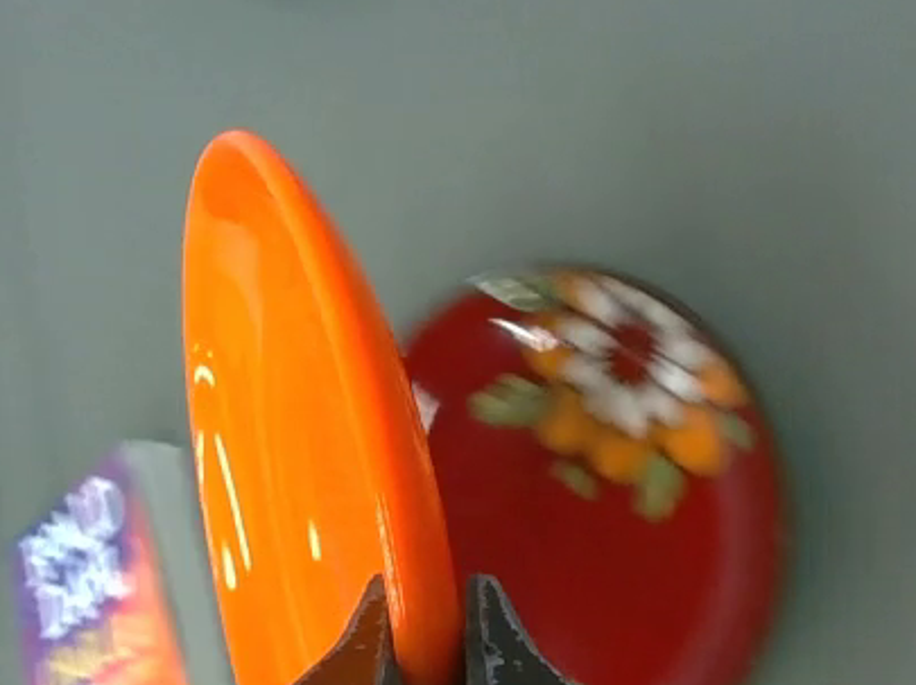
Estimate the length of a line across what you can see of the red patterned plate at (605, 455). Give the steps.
Real size ≈ 14.0 cm
Opposite edges: (440, 313), (768, 628)
Size in pixels = √((768 - 440)² + (628 - 313)²) = 455 px
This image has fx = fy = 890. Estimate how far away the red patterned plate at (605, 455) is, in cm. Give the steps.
Distance from the camera = focal length × real size / size in pixels = 890 × 14.0 / 455 = 27.4 cm
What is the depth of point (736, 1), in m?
0.26
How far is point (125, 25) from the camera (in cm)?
44.4
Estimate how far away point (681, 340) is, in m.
0.24
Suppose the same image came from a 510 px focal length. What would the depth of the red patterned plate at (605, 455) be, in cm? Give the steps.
Distance from the camera = focal length × real size / size in pixels = 510 × 14.0 / 455 = 15.7 cm
